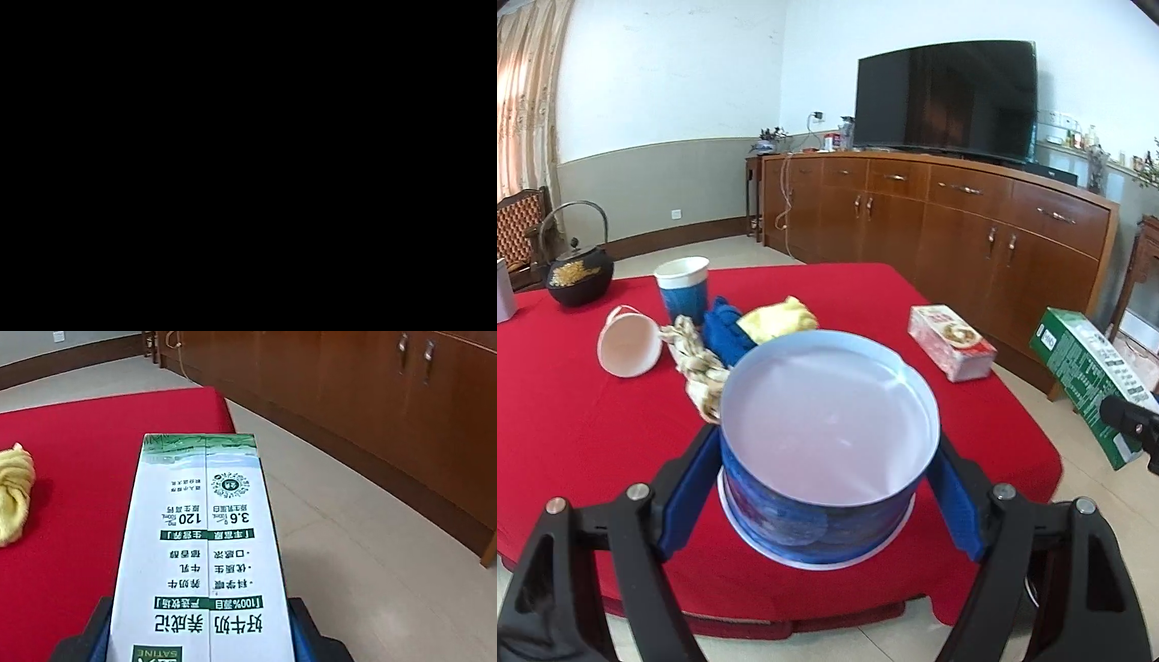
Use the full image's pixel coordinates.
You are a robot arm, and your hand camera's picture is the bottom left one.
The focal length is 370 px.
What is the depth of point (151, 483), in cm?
14.2
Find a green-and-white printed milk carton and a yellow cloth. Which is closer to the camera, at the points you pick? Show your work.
Green-and-white printed milk carton: pixel (205, 577), depth ≈ 11.1 cm
Yellow cloth: pixel (3, 495), depth ≈ 31.3 cm
Depths: 11.1 < 31.3
Closer: green-and-white printed milk carton
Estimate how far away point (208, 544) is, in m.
0.120
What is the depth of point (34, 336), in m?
2.368
